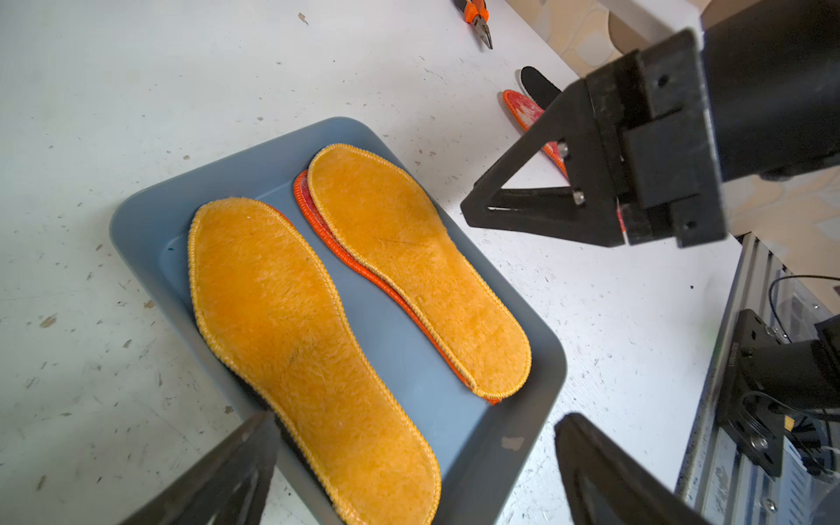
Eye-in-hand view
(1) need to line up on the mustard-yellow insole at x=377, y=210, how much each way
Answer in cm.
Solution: left: 3.4, up: 1.3
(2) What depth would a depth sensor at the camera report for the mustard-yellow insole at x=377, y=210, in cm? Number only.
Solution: 24.2
